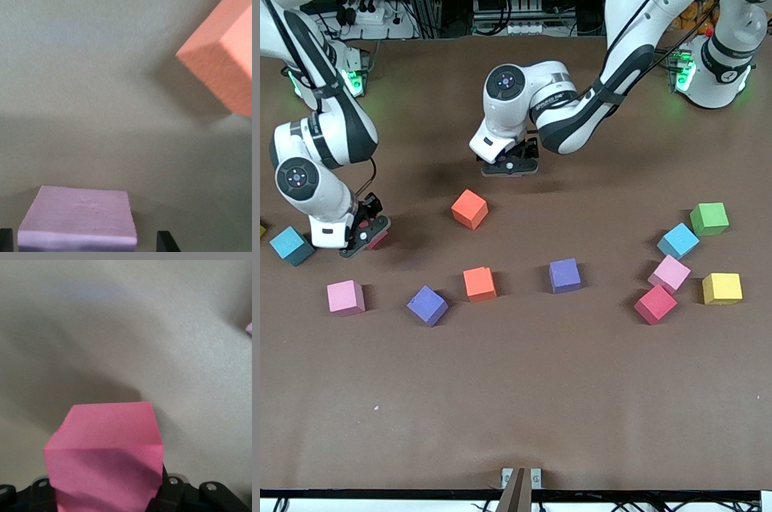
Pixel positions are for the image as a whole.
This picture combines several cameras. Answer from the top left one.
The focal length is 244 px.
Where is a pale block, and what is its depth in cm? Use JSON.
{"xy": [78, 243], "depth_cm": 12.6}
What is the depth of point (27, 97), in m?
0.160
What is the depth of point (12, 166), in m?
0.174
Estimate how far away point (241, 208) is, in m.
0.186
